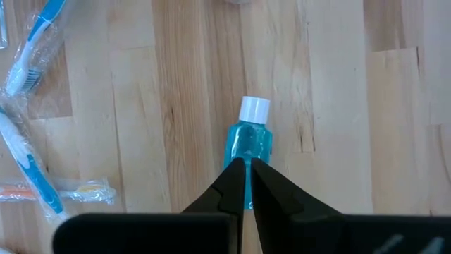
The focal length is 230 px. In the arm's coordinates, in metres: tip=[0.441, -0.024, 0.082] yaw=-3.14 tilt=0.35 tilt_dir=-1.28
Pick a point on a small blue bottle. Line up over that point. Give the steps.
Small blue bottle: at (249, 140)
Where the gripper would land: (248, 149)
Offset right in the picture ≈ 0.001 m
Offset up in the picture ≈ 0.008 m
Picture right, in the arm's axes = (cos(yaw), sin(yaw)) = (cos(-3.14), sin(-3.14)) = (-1.000, -0.002)
Picture up, in the arm's axes = (-sin(yaw), cos(yaw)) = (0.002, -1.000)
Move = offset right × picture right + offset up × picture up = 0.001 × (-1.000, -0.002) + 0.008 × (0.002, -1.000) = (-0.001, -0.008) m
Target = tip + move = (0.441, -0.024) + (-0.001, -0.008) = (0.440, -0.032) m
Length of the move = √((-0.001)² + (-0.008)²) = 0.008 m
Lined up to begin with (within 0.02 m)? 0.008 < 0.02, so yes
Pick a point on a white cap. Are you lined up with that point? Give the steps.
White cap: at (254, 111)
Where the gripper would land: (248, 149)
Offset right in the picture ≈ 0.004 m
Offset up in the picture ≈ 0.030 m
Picture right, in the arm's axes = (cos(yaw), sin(yaw)) = (cos(-3.14), sin(-3.14)) = (-1.000, -0.002)
Picture up, in the arm's axes = (-sin(yaw), cos(yaw)) = (0.002, -1.000)
Move = offset right × picture right + offset up × picture up = 0.004 × (-1.000, -0.002) + 0.030 × (0.002, -1.000) = (-0.004, -0.030) m
Target = tip + move = (0.441, -0.024) + (-0.004, -0.030) = (0.437, -0.054) m
Length of the move = √((-0.004)² + (-0.030)²) = 0.030 m
Lined up (within 0.02 m)? 0.030 ≥ 0.02, so no
